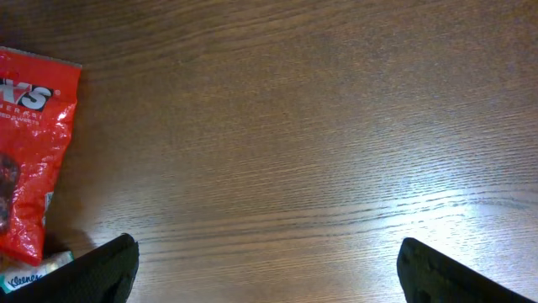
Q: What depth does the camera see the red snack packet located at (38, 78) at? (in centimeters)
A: 20.5 cm.
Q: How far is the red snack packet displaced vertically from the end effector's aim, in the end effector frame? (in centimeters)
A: 3.6 cm up.
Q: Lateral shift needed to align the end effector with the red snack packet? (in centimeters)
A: 17.4 cm to the left.
